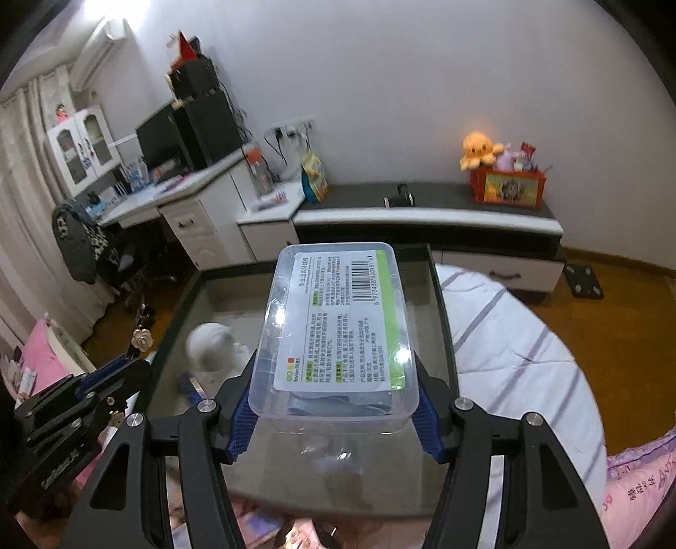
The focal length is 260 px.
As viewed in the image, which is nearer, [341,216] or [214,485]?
[214,485]

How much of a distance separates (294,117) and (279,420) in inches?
54.03

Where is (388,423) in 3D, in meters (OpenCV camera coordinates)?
(0.018, 0.044, 0.077)

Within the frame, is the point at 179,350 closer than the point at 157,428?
No

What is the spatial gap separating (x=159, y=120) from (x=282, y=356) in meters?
1.730

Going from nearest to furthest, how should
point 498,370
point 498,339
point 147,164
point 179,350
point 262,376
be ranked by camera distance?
point 262,376 < point 498,370 < point 498,339 < point 179,350 < point 147,164

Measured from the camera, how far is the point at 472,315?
23.7 centimetres

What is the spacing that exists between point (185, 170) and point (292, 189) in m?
0.645

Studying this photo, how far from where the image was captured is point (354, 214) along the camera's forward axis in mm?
1043

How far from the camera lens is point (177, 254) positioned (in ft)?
6.535

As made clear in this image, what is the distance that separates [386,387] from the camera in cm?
7.7

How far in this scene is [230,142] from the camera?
3.650 feet

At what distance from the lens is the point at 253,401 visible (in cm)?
7.5

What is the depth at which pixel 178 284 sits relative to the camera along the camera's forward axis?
171.7 centimetres

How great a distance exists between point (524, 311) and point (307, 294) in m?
0.246

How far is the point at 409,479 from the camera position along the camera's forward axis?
0.476ft

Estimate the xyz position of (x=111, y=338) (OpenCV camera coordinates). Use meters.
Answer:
(-1.761, 0.383, 1.487)
